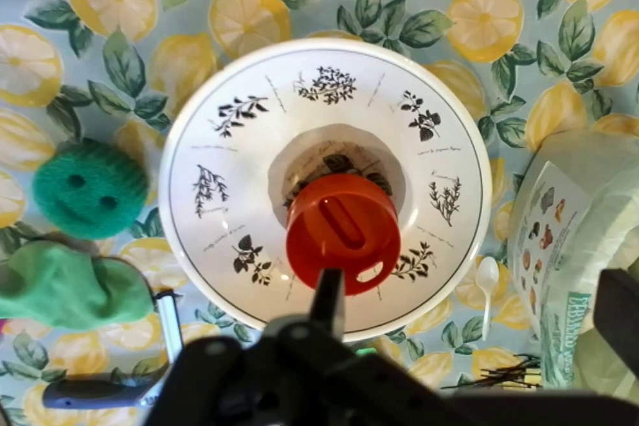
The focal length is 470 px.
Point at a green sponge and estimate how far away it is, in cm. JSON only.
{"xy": [90, 180], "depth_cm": 46.6}
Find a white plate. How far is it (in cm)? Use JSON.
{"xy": [310, 99], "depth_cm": 47.5}
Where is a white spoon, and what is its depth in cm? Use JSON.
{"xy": [487, 274], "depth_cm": 60.4}
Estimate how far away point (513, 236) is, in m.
0.555
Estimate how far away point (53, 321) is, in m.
0.548
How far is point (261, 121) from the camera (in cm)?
47.9
